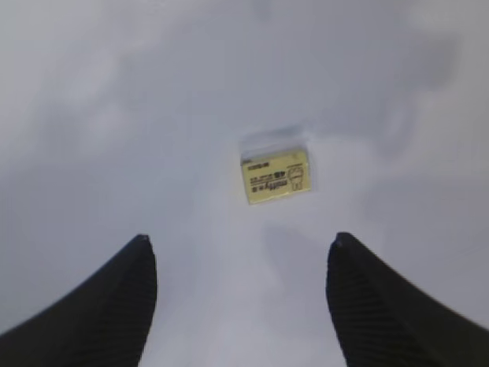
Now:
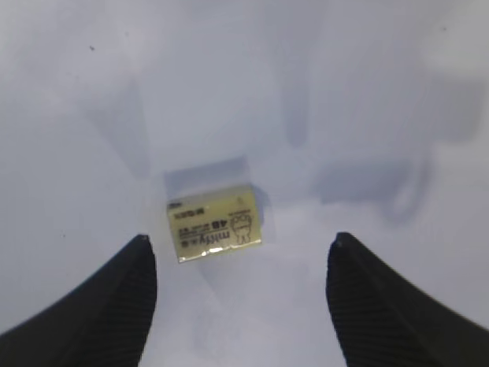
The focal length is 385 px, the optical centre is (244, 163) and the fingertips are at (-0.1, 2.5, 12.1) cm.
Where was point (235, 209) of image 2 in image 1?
[291, 163]
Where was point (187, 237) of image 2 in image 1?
[256, 184]
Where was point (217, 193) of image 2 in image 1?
[277, 153]
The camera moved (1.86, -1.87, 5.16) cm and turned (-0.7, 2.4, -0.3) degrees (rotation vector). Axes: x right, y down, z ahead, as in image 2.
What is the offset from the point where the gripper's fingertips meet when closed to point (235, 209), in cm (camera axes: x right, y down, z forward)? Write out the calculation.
Match in image 1: (291, 163)
Lens distortion: small
Without the rotation = (291, 163) rotated by (0.7, -2.4, 0.3) degrees = (275, 159)
Parallax in y = 159 − 209 = -50 px
Pixels from centre = 159 − 163 = -4 px
Depth = (focal length × move down − pixels from centre × move ahead) ÷ parallax = (385 × (-1.87) − (-4) × 5.16) ÷ (-50) = (-719.95 − (-20.64)) ÷ (-50) = -699.31 ÷ (-50) = 14.0 cm
Right of the camera = (x − centre x) × depth ÷ focal length = (235 − 244) × 14.0 ÷ 385 = -0.3 cm
Down from the camera = (y − centre y) × depth ÷ focal length = (209 − 163) × 14.0 ÷ 385 = 1.7 cm
From the fingertips = (right, down, depth) − fingertips = (-0.3, 1.7, 14.0) − (-0.1, 2.5, 12.1) = (-0.2, -0.8, 1.9) cm
Is that point where the fingertips would close? no
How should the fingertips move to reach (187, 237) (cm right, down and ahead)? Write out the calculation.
Match in image 1: (256, 184)
Lens distortion: small
Without the rotation = (256, 184) rotated by (0.7, -2.4, 0.3) degrees = (240, 179)
Parallax in y = 179 − 237 = -58 px
Pixels from centre = 179 − 163 = 16 px
Depth = (focal length × move down − pixels from centre × move ahead) ÷ parallax = (385 × (-1.87) − 16 × 5.16) ÷ (-58) = (-719.95 − 82.56) ÷ (-58) = -802.51 ÷ (-58) = 13.8 cm
Right of the camera = (x − centre x) × depth ÷ focal length = (187 − 244) × 13.8 ÷ 385 = -2.0 cm
Down from the camera = (y − centre y) × depth ÷ focal length = (237 − 163) × 13.8 ÷ 385 = 2.7 cm
From the fingertips = (right, down, depth) − fingertips = (-2.0, 2.7, 13.8) − (-0.1, 2.5, 12.1) = (-1.9, 0.2, 1.7) cm
Is that point where the fingertips would close? no
